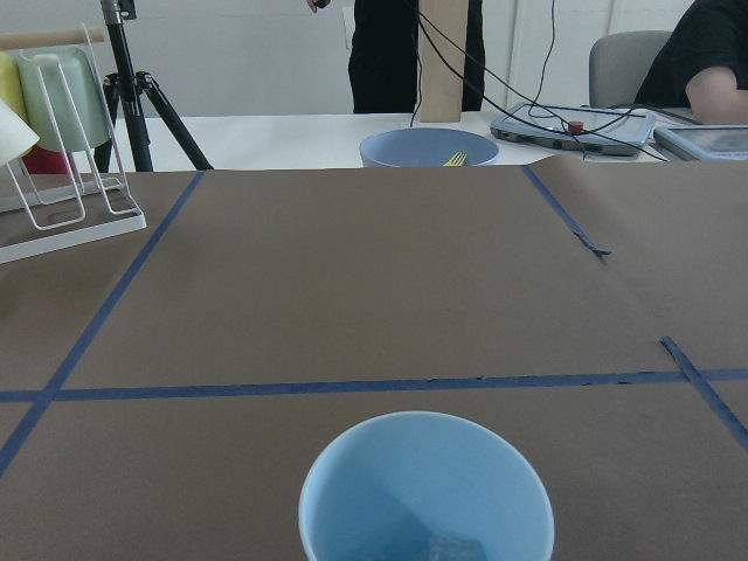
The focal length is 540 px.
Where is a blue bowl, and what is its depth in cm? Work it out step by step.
Position in the image: (406, 146)
Edge pixels: (360, 147), (498, 147)
Span in the image = 498 − 360 = 138 px
Actual span ≈ 19.5 cm
Distance from the camera = focal length × actual span / span in the image = 540 × 19.5 / 138 = 76.3 cm
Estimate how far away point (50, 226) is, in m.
0.52
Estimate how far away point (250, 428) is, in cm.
30.8
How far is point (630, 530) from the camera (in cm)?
25.1
